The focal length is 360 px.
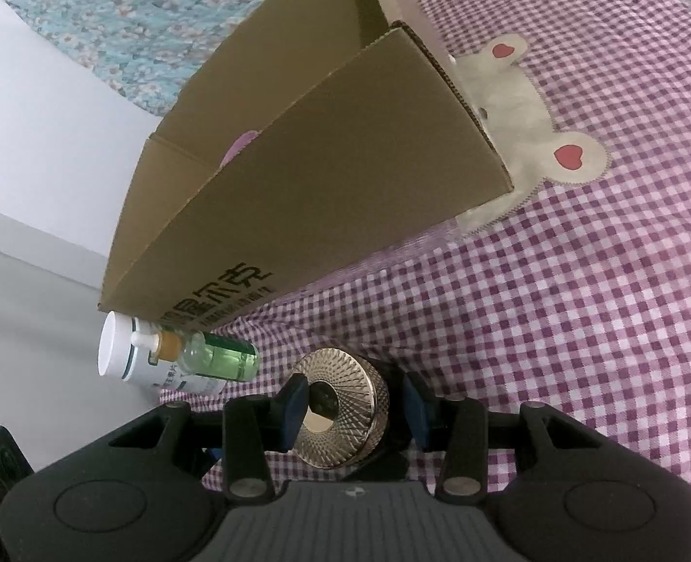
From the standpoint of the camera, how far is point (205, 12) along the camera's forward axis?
714 mm

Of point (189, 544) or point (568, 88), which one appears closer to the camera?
point (189, 544)

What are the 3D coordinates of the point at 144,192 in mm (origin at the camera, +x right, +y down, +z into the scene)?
(-203, -91, 323)

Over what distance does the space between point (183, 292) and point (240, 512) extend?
21.9cm

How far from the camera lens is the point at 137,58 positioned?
32.06 inches

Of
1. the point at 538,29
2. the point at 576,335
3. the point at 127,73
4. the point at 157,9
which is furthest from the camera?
the point at 127,73

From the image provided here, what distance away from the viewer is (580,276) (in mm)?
134

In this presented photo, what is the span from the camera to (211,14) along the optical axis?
0.72 meters

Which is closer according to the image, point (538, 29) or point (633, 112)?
point (633, 112)

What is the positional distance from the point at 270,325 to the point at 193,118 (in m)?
0.24

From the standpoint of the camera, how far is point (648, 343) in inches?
4.16

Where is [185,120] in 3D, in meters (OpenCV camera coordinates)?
(-0.171, -0.172, 0.336)

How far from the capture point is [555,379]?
0.13m

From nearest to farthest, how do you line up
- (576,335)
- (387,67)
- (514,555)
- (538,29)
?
1. (514,555)
2. (387,67)
3. (576,335)
4. (538,29)

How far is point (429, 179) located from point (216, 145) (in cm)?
30.2

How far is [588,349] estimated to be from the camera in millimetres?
123

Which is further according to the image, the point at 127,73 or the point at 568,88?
the point at 127,73

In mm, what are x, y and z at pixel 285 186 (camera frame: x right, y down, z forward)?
(-26, -41, 155)

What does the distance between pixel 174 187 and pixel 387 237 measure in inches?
10.57

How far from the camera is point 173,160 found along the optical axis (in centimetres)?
36.2

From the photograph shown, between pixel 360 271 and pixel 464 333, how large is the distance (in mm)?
78

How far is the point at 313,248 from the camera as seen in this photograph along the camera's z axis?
0.20 m

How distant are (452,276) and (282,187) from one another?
9.3 centimetres
